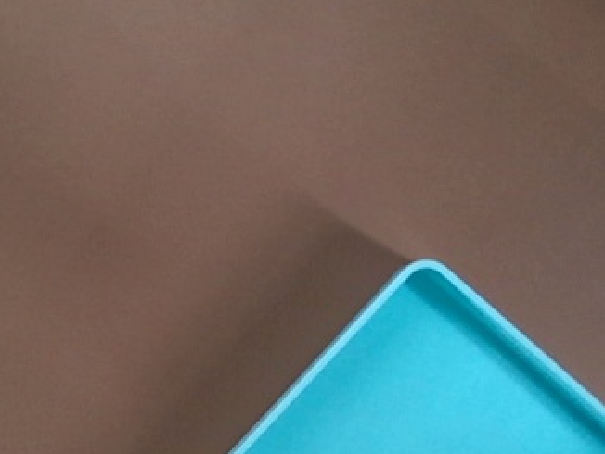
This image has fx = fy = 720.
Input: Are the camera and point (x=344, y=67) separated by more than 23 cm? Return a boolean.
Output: true
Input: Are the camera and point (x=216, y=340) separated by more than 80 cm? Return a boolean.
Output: false
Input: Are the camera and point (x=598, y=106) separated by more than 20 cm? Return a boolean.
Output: true
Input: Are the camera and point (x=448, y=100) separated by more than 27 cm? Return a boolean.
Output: true
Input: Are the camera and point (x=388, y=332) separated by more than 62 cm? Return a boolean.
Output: false
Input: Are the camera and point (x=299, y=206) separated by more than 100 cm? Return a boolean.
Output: false
